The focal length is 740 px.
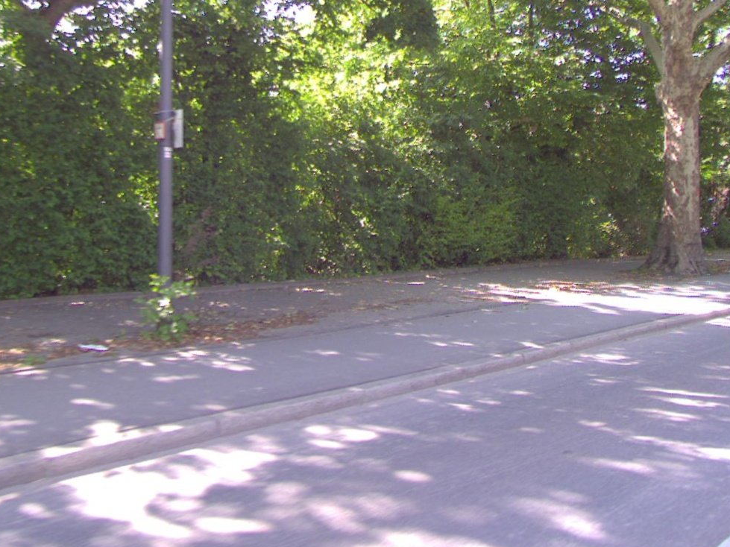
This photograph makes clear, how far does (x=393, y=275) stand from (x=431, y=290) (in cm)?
244

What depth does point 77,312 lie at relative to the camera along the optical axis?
930 centimetres

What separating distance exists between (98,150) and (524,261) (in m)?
12.8

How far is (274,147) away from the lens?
12.9m

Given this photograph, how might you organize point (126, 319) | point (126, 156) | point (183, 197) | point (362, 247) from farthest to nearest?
1. point (362, 247)
2. point (183, 197)
3. point (126, 156)
4. point (126, 319)

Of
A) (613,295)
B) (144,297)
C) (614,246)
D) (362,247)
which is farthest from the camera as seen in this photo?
(614,246)

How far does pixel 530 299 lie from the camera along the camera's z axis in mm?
12620

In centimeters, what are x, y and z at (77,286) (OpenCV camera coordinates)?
(-456, 23, 1130)

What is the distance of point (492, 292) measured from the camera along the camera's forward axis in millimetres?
13661

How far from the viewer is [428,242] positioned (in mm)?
17480

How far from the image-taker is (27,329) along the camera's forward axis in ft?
25.9

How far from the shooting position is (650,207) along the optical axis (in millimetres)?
26813

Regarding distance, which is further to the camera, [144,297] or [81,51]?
[81,51]

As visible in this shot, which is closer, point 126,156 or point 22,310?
point 22,310

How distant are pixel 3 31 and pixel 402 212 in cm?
971

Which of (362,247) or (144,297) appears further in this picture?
(362,247)

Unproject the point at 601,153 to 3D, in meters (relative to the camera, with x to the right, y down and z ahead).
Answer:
(7.52, -3.81, 25.49)

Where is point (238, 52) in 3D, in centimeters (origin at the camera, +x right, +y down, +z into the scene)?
(-199, -335, 1134)

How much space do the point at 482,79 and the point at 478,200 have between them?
11.1ft

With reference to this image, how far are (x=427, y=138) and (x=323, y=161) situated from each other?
3.70m

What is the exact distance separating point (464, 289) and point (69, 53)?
7875 mm

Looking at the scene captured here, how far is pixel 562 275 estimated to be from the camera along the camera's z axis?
17.7m

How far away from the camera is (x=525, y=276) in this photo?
55.4ft
